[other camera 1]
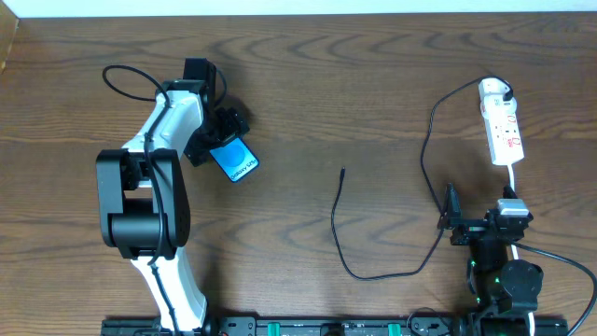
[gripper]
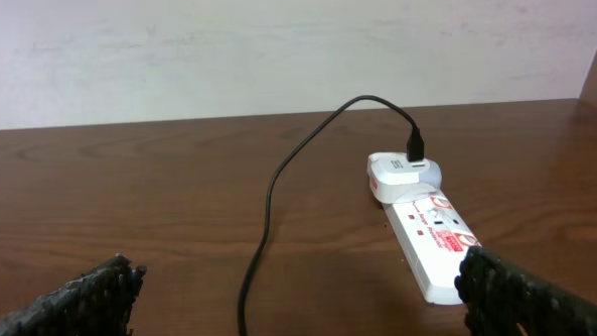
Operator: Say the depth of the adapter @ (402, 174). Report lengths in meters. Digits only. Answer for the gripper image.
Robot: 0.334
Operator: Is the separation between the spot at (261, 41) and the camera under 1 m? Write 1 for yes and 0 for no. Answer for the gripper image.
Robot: 1
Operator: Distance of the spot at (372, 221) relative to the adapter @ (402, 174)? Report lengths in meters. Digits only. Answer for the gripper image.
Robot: 0.061
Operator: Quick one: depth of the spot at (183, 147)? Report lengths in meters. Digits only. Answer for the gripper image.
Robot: 0.514
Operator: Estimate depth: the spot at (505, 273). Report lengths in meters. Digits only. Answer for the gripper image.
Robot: 0.078
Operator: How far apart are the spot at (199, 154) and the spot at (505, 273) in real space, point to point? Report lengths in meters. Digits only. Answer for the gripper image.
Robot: 0.466
